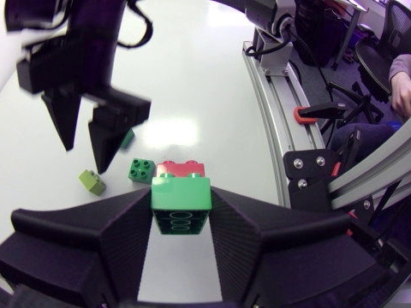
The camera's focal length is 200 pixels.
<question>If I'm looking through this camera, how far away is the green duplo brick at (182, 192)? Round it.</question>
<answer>11 centimeters.</answer>
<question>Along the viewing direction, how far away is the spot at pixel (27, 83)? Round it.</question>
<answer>9 centimeters.</answer>
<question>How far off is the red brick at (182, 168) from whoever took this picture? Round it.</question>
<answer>13 centimeters.</answer>
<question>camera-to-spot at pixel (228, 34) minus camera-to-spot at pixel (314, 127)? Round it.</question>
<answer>18 centimeters.</answer>
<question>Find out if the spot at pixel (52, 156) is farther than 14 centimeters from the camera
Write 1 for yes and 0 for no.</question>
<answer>1</answer>
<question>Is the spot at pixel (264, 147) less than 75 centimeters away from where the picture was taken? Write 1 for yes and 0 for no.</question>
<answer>1</answer>
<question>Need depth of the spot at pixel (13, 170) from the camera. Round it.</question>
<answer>27 centimeters.</answer>
